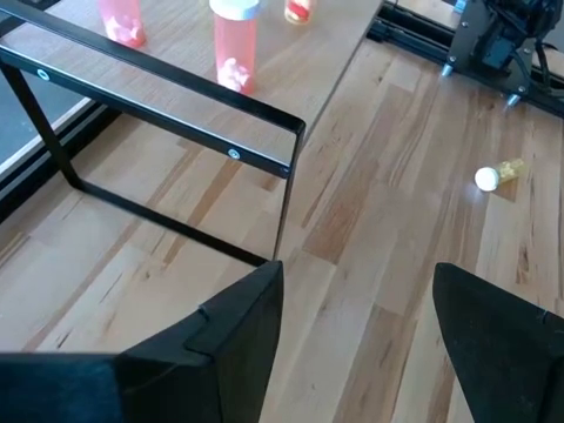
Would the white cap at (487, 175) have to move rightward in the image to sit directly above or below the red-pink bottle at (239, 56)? no
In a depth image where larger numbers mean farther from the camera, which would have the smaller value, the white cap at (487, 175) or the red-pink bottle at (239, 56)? the red-pink bottle
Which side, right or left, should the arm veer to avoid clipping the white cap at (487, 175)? left
